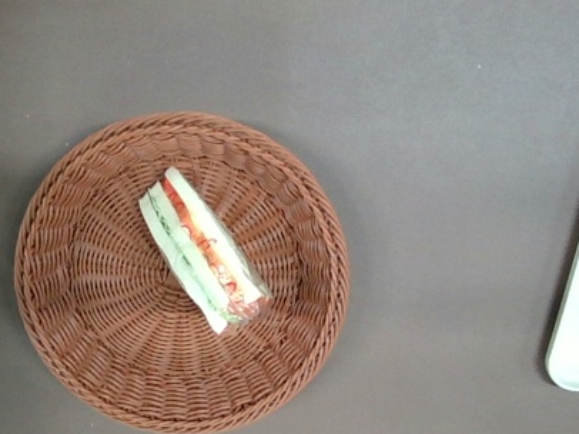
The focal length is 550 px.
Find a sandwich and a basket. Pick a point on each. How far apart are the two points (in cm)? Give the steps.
Sandwich: pixel (204, 250), depth ~ 43.4 cm
Basket: pixel (72, 366), depth ~ 52.1 cm
Offset across the image ~ 16.3 cm
Depth offset = 52.1 - 43.4 = 8.7 cm
Straight-line distance = sqrt(offset across the image**2 + depth offset**2) = sqrt(16.3**2 + 8.7**2) = 18.5 cm
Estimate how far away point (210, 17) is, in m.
0.473
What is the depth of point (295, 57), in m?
0.480
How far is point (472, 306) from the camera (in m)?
0.541
